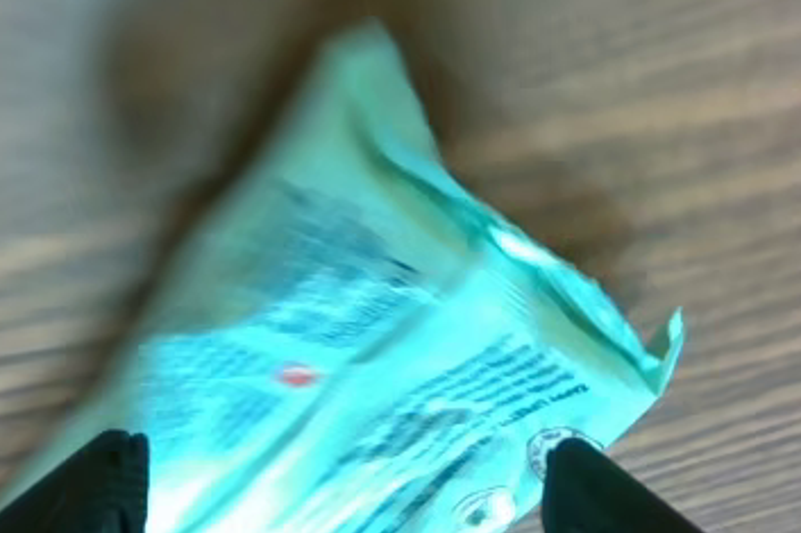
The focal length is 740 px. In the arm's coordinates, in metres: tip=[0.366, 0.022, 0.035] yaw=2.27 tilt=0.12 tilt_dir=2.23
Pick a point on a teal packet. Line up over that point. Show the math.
Teal packet: pixel (380, 352)
Where the gripper would land: (328, 344)
Offset right in the image ≈ 0.008 m
Offset up in the image ≈ -0.001 m
Image right, in the arm's axes = (cos(yaw), sin(yaw)) = (cos(2.27), sin(2.27)) = (-0.644, 0.765)
Image up, in the arm's axes = (-sin(yaw), cos(yaw)) = (-0.765, -0.644)
Move = offset right × image right + offset up × image up = 0.008 × (-0.644, 0.765) + (-0.001) × (-0.765, -0.644) = (-0.004, 0.007) m
Target = tip + move = (0.366, 0.022) + (-0.004, 0.007) = (0.362, 0.029) m
Length of the move = √((-0.004)² + 0.007²) = 0.008 m
Already lined up (within 0.02 m)? 0.008 < 0.02, so yes
